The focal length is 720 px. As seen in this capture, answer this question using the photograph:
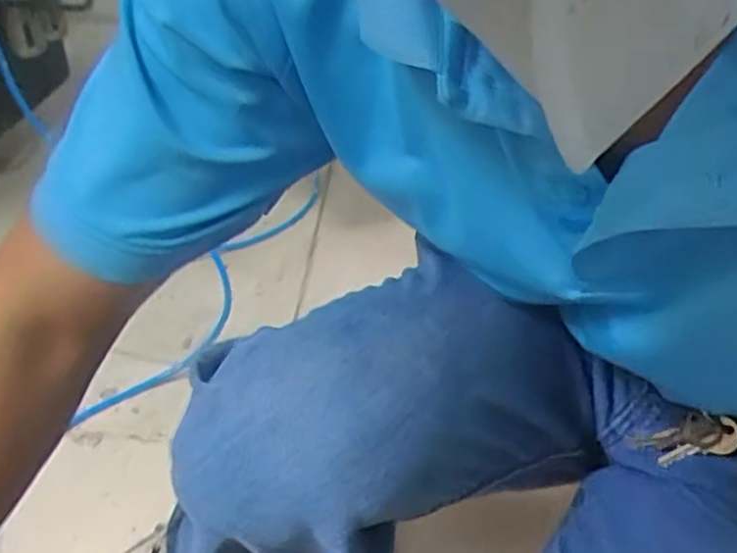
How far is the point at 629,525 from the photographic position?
0.421 meters

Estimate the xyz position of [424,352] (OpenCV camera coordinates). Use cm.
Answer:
(2.6, 3.6, 33.4)

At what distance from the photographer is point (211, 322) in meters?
1.038

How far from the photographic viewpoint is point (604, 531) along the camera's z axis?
1.397ft

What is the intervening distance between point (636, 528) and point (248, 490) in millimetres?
243

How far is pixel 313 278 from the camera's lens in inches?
45.97

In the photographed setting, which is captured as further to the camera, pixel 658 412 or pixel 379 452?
pixel 658 412

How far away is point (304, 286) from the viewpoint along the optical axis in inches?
45.24

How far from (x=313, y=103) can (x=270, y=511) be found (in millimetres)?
185

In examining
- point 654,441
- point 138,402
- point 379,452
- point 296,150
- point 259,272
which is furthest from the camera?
point 259,272

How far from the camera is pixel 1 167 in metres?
1.215

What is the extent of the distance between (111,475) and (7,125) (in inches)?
28.65

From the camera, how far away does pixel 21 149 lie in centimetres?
128.3

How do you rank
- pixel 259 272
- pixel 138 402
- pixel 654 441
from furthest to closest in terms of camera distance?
pixel 259 272 → pixel 138 402 → pixel 654 441

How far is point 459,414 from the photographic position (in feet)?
1.100

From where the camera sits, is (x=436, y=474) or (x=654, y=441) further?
(x=654, y=441)

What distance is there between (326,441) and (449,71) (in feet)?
0.501

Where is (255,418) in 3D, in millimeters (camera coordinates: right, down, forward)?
(-47, 59, 303)

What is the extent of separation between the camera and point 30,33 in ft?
3.979

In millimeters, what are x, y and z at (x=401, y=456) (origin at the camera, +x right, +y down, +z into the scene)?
(14, 77, 306)

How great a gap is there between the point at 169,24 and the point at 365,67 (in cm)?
8.9

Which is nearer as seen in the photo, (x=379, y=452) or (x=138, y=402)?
(x=379, y=452)

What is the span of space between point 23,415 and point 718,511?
0.392 meters
